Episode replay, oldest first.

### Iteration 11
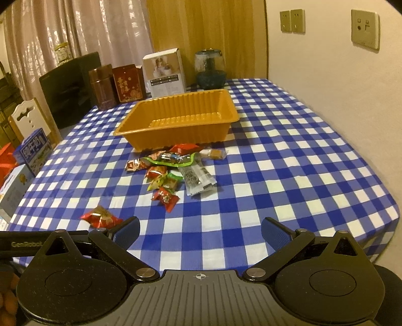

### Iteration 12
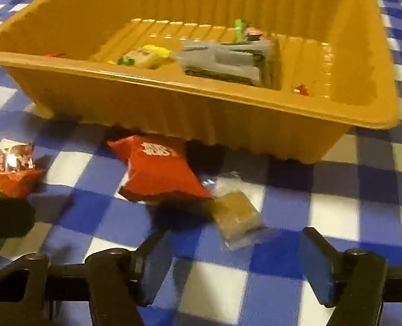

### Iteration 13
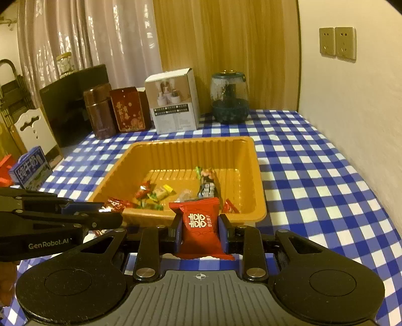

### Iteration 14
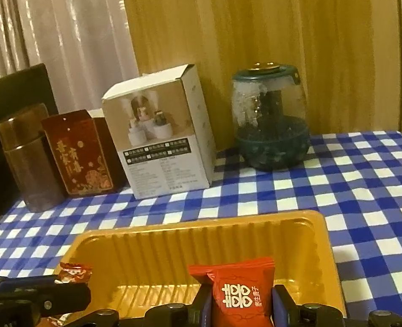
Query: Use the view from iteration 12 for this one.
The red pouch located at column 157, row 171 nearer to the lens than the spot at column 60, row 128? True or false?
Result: True.
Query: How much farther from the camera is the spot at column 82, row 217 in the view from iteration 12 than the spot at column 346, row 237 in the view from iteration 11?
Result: 13.2 cm.
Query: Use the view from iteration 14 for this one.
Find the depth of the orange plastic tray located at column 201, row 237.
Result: Roughly 30.6 cm.
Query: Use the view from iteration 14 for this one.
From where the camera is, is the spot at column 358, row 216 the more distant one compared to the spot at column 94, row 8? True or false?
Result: False.
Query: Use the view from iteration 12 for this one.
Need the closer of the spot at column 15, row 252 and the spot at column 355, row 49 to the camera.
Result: The spot at column 15, row 252.
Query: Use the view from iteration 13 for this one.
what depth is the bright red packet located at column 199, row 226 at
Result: Roughly 12.7 cm.
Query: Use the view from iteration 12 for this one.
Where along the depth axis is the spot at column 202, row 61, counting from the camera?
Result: Roughly 17.2 cm.
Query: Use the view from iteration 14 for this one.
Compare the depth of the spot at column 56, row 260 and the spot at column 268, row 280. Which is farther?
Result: The spot at column 56, row 260.
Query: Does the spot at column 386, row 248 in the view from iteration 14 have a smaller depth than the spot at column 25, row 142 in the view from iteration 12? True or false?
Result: False.
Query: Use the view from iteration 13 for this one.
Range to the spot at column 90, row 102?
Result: Roughly 54.3 cm.
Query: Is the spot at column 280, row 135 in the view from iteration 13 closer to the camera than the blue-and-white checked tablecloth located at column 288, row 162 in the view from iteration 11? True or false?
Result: False.
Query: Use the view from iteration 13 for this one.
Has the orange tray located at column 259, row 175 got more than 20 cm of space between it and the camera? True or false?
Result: True.
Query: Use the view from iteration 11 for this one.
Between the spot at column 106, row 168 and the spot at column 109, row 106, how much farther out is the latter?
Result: Roughly 31.3 cm.
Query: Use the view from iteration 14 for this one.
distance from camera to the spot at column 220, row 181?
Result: Roughly 51.7 cm.
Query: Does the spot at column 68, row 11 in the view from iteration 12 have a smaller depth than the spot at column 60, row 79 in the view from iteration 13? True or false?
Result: True.
